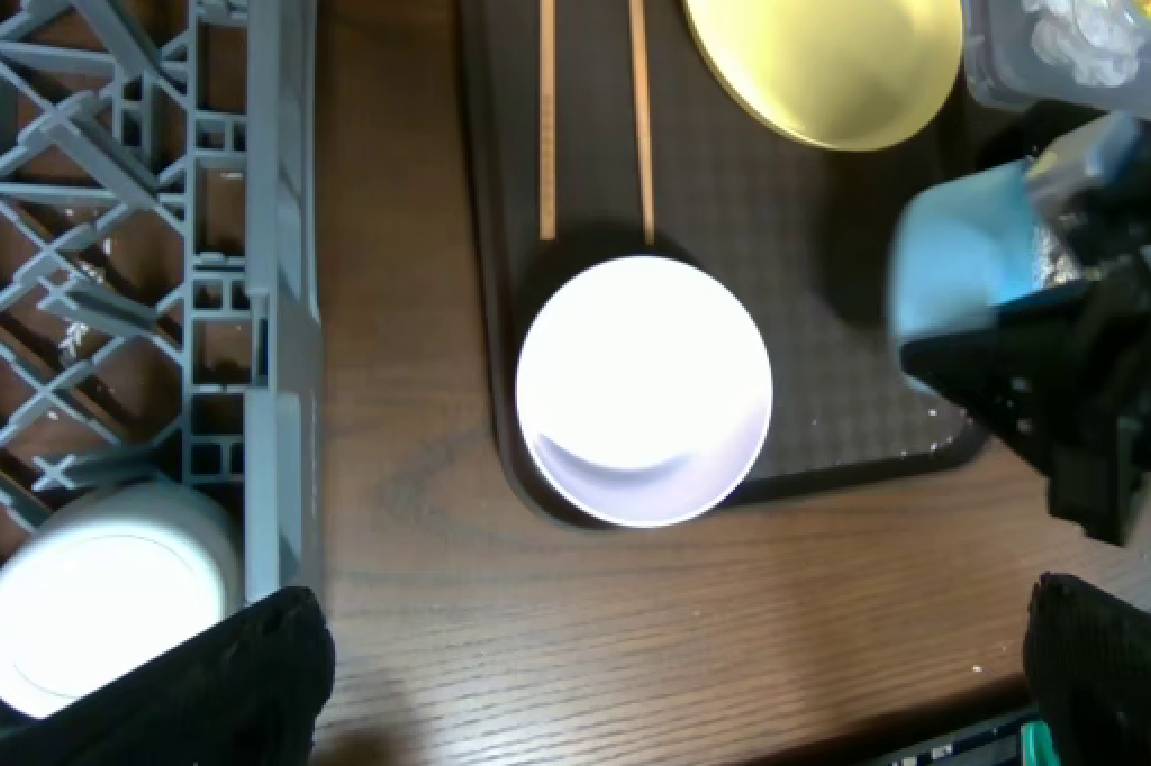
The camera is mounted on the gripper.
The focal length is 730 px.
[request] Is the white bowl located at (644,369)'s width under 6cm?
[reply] No.
